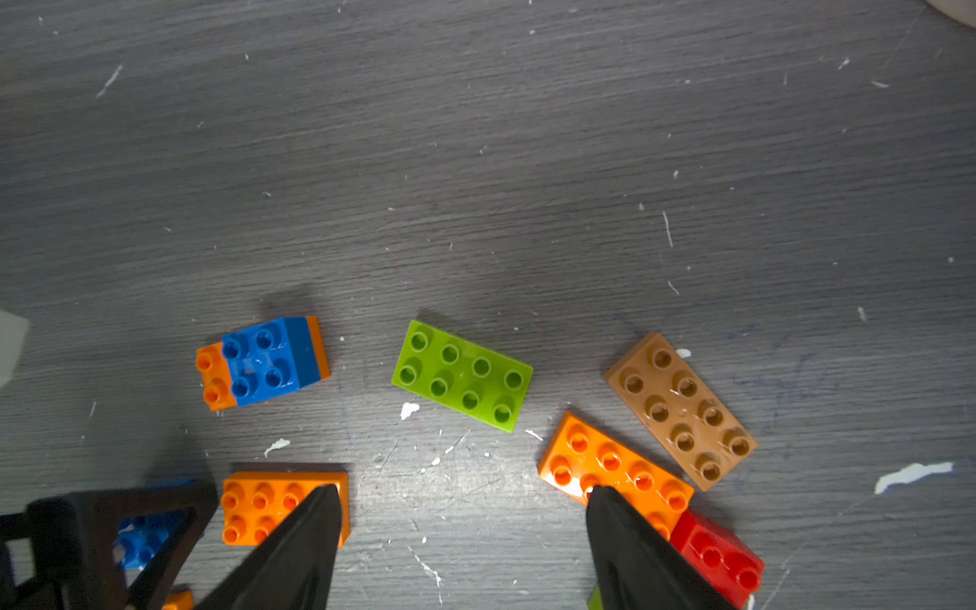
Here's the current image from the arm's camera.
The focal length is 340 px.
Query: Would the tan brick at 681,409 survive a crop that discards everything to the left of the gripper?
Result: Yes
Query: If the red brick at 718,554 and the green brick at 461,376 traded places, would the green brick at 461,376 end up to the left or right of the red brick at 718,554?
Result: Right
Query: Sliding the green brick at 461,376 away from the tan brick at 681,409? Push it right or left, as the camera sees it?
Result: Left
